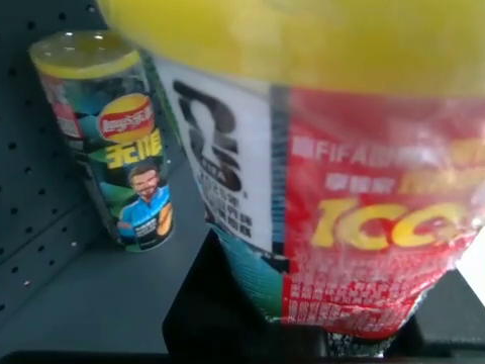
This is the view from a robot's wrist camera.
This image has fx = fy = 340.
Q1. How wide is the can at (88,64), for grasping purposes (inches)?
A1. approximately 2.5 inches

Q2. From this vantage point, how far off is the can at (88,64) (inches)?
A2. approximately 8.3 inches

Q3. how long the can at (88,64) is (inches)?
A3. approximately 7.5 inches

